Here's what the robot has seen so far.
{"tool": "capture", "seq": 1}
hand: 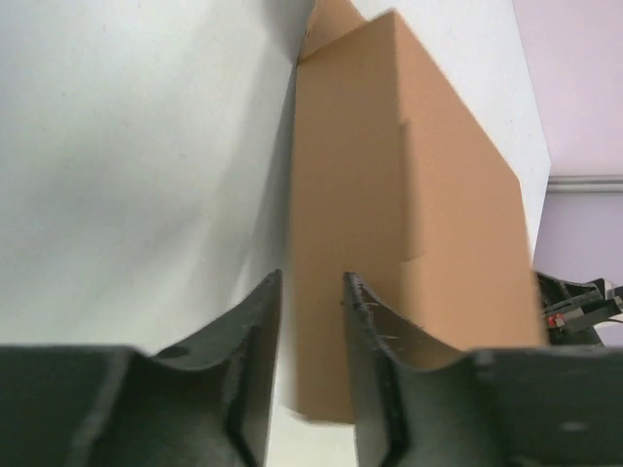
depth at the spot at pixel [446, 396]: 4.7 centimetres
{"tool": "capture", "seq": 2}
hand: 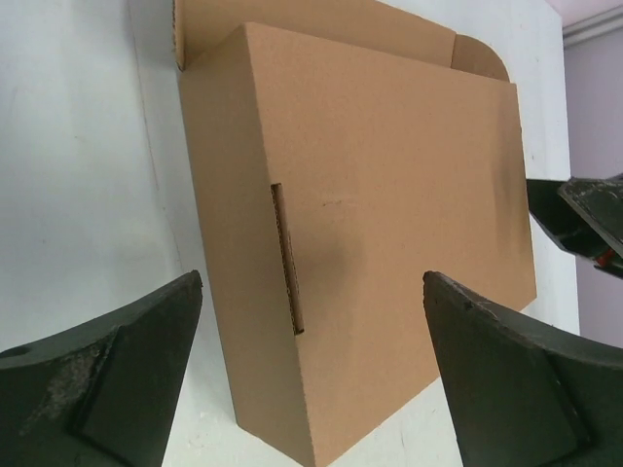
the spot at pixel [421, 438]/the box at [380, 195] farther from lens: the spot at pixel [421, 438]
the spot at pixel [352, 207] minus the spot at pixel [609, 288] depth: -47.1 centimetres
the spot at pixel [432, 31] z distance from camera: 32.8 centimetres
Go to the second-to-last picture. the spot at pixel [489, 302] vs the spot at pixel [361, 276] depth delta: 6.6 centimetres
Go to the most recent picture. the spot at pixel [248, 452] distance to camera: 20.4 centimetres
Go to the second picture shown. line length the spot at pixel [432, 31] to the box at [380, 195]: 22.0 centimetres
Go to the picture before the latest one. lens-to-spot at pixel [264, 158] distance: 20.5 centimetres
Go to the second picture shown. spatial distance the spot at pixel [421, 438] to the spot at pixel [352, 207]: 23.8 centimetres
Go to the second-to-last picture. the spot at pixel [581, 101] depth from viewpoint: 60.6 centimetres
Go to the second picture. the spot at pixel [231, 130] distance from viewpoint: 15.8 centimetres
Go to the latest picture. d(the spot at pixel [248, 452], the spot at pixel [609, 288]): 70.3 centimetres
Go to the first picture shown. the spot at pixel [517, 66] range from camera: 54.3 centimetres
